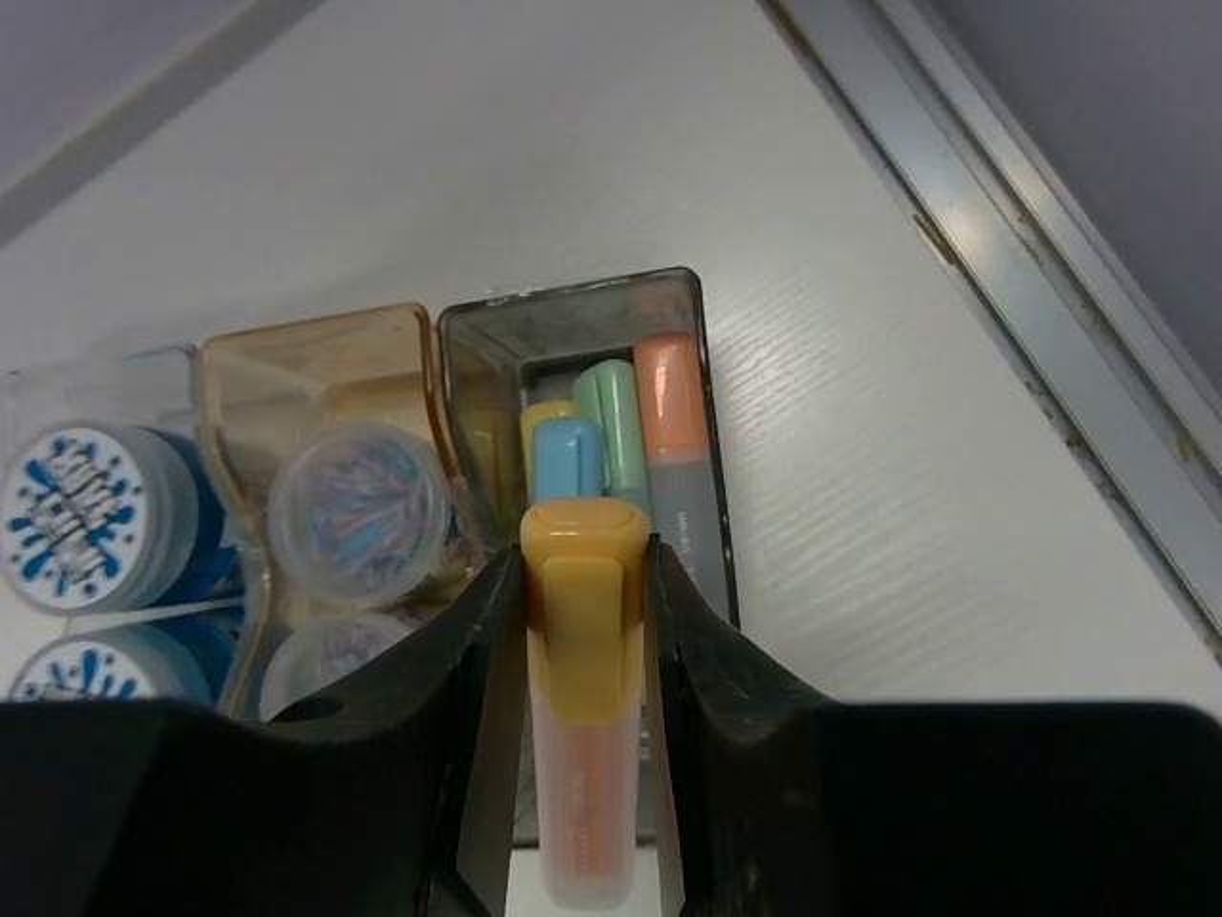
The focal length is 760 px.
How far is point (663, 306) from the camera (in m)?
0.243
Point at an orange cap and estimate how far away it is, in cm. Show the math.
Location: (669, 390)
Endpoints: (663, 335), (677, 451)
Size in pixels = √((677 - 663)² + (451 - 335)²) = 117 px
Physical size ≈ 4.0 cm
Depth = focal length · physical size / size in pixels = 760 · 4.0 / 117 = 26.0 cm
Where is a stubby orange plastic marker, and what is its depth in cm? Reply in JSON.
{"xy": [583, 543], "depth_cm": 13.6}
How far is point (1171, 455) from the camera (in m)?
0.259
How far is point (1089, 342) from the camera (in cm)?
26.9
